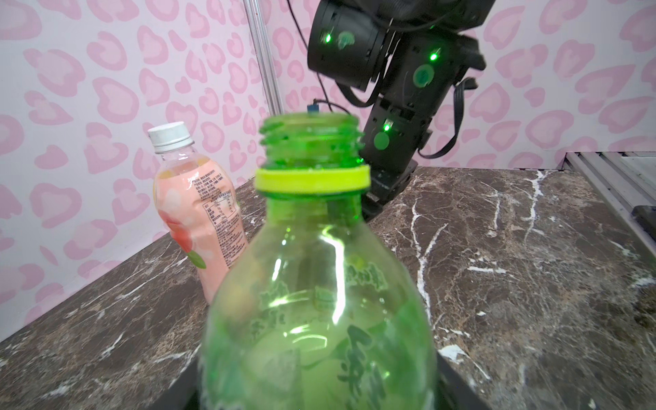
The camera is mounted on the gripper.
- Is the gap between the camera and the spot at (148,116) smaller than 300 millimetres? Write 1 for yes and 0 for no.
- 0
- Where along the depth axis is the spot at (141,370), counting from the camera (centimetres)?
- About 24.4 centimetres.
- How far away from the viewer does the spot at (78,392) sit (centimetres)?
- About 23.5 centimetres.
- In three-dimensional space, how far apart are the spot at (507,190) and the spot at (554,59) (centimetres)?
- About 26.1 centimetres.
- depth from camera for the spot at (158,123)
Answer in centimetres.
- About 48.8 centimetres.
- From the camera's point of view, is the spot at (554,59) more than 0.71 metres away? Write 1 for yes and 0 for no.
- 0
